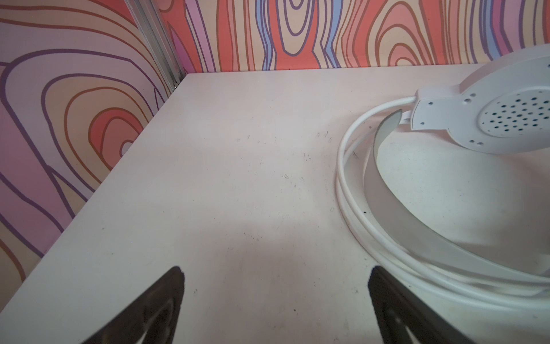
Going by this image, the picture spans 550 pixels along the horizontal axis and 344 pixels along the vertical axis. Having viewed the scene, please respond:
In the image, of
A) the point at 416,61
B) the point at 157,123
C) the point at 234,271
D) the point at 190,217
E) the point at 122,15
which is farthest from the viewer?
the point at 416,61

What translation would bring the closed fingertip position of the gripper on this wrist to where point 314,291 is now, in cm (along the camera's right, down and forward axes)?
(3.0, 3.8, 5.6)

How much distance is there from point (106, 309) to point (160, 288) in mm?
143

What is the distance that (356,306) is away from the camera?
7.9cm

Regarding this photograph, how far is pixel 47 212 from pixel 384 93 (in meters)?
0.488

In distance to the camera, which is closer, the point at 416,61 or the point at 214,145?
the point at 214,145

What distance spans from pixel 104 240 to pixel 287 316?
0.621 ft

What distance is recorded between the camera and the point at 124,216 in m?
0.207

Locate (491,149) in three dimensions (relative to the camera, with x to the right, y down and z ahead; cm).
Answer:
(23.3, -2.0, 20.8)

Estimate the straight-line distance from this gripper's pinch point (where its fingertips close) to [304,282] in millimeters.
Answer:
73

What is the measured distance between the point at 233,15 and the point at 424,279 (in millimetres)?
453

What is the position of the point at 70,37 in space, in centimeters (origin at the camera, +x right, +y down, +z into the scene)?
(-27.6, -16.4, 25.7)

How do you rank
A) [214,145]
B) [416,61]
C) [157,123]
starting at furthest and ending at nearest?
[416,61] > [157,123] > [214,145]

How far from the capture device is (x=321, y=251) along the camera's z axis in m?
0.167

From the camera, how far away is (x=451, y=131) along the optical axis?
213 mm

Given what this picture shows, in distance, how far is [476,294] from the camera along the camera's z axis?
0.133 meters

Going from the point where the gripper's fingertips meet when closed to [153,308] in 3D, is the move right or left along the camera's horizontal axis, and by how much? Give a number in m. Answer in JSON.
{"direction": "left", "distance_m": 0.041}

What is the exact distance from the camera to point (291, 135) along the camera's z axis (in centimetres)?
26.2

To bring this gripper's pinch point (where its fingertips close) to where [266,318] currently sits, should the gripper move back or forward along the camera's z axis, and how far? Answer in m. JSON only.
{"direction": "forward", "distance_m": 0.048}

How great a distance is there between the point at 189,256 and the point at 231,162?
0.108 metres

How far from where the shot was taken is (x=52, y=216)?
0.246 metres

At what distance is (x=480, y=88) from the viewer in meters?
0.174

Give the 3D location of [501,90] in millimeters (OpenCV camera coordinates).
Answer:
(198, -64, 169)

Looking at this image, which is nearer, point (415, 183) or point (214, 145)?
point (415, 183)

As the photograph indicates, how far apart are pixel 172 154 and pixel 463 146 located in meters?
0.358

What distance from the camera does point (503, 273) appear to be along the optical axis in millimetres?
113
